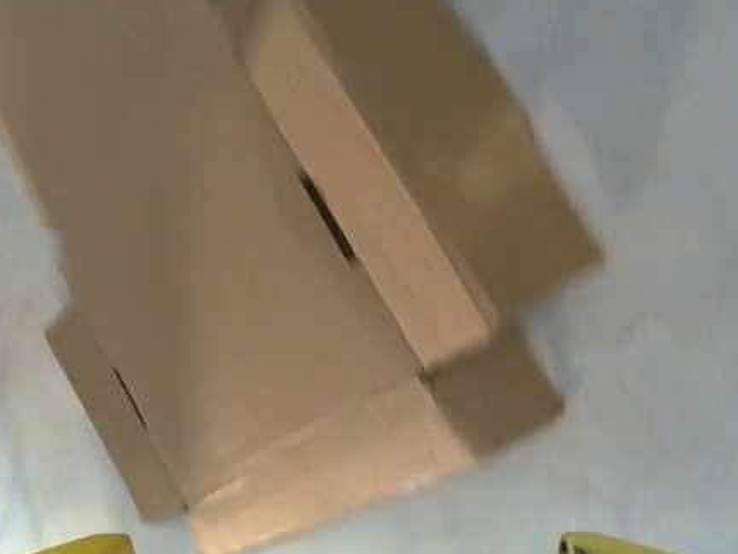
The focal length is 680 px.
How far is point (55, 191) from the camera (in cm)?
40.3
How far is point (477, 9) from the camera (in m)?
0.219
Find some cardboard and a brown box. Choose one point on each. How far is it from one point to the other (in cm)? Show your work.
Cardboard: pixel (400, 119), depth: about 22.2 cm
Brown box: pixel (248, 376), depth: about 31.7 cm
Gap across the image: about 11.2 cm
Depth gap = 31.7 - 22.2 = 9.5 cm
Distance = sqrt(gap across the image^2 + depth gap^2) = sqrt(11.2^2 + 9.5^2) = 14.7 cm
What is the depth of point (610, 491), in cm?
22.8
